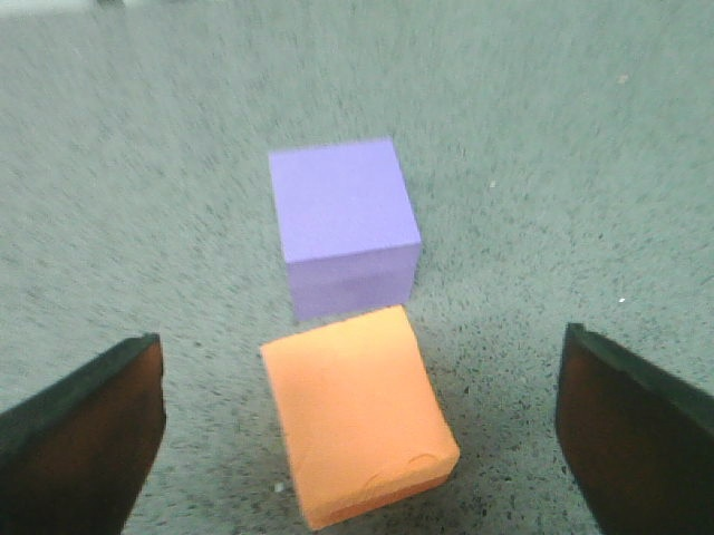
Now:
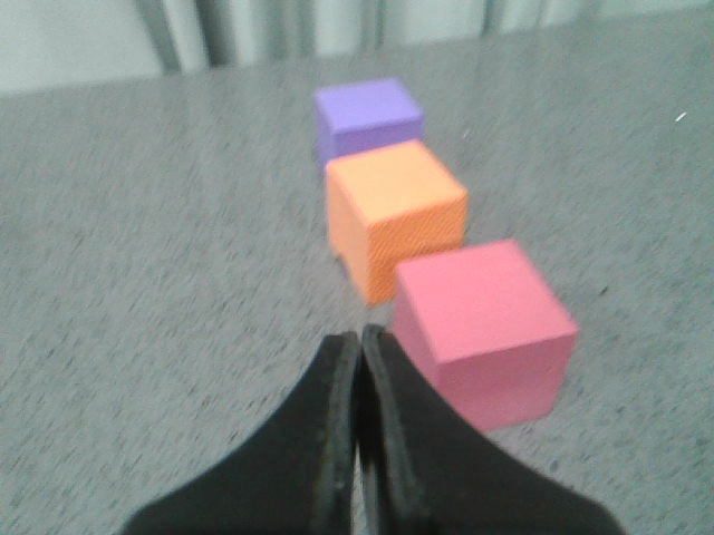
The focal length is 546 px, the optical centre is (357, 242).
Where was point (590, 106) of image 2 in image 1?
[677, 148]
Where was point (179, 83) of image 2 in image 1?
[116, 28]
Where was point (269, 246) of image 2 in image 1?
[192, 389]
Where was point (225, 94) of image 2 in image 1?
[177, 59]
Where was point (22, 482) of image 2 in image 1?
out of view
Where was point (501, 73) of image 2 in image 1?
[563, 59]
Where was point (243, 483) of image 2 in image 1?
on the gripper
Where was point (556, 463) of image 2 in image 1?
out of view
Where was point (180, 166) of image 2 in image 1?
[95, 205]
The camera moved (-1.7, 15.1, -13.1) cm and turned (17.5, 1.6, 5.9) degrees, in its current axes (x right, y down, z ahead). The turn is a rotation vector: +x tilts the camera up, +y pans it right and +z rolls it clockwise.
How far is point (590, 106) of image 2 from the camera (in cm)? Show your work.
Same point in image 1: (677, 148)
Lens distortion: small
With the camera's turn undone = (677, 148) rotated by (-17.5, -1.6, -5.9) degrees = (650, 285)
Disparity in y = 285 - 106 = 179 px
Pixels from centre = 285 - 242 = 43 px
Depth = (focal length * move down - pixels from centre * move ahead) / disparity = (546 * 15.1 - 43 * (-13.1)) / 179 = (8244.6 - (-563.3)) / 179 = 8807.9 / 179 = 49.2 cm
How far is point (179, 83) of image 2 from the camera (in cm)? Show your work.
Same point in image 1: (116, 28)
Lens distortion: small
With the camera's turn undone = (116, 28) rotated by (-17.5, -1.6, -5.9) degrees = (101, 228)
Disparity in y = 228 - 83 = 145 px
Pixels from centre = 228 - 242 = -14 px
Depth = (focal length * move down - pixels from centre * move ahead) / disparity = (546 * 15.1 - (-14) * (-13.1)) / 145 = (8244.6 - 183.4) / 145 = 8061.2 / 145 = 55.6 cm
